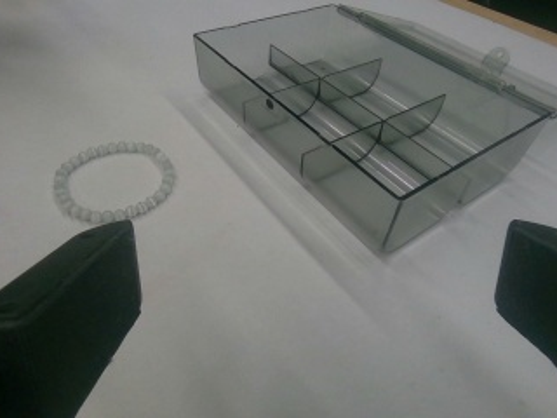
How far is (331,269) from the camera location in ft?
0.592

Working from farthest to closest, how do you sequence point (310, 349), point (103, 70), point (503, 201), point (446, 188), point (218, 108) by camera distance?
point (103, 70)
point (218, 108)
point (503, 201)
point (446, 188)
point (310, 349)

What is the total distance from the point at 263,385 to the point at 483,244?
0.437 ft

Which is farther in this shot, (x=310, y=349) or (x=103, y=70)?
(x=103, y=70)

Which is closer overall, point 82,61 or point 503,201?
point 503,201

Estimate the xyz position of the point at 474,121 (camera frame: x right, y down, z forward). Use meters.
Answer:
(0.125, -0.056, 0.241)

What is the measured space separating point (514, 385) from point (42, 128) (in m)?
0.289

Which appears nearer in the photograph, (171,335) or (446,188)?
(171,335)

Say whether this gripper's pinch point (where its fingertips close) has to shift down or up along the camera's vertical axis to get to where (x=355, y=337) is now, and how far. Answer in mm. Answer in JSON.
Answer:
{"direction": "down", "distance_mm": 47}

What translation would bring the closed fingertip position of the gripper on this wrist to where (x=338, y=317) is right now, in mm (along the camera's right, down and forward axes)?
(18, 40, 51)

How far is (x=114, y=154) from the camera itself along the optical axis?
0.229 m

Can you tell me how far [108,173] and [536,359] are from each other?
8.98 inches

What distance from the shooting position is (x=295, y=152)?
205 mm

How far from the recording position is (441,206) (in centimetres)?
18.7

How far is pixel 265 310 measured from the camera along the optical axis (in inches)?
6.42

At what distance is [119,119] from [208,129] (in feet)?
0.200

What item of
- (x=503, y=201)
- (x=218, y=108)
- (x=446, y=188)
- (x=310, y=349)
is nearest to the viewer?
(x=310, y=349)

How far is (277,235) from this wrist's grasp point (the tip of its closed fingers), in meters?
0.081

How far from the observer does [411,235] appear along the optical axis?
7.44 inches

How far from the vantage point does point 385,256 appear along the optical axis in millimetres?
187

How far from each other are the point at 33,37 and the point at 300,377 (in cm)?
36.2

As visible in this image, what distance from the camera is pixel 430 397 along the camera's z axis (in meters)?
0.142

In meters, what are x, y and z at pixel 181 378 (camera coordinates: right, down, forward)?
(-0.036, 0.064, 0.142)

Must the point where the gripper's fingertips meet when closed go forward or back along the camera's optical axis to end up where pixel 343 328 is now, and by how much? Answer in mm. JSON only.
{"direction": "forward", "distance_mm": 47}

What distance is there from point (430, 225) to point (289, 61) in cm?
16.2

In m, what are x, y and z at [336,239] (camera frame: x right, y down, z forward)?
(0.030, 0.015, 0.193)

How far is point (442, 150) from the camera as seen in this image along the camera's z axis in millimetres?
243
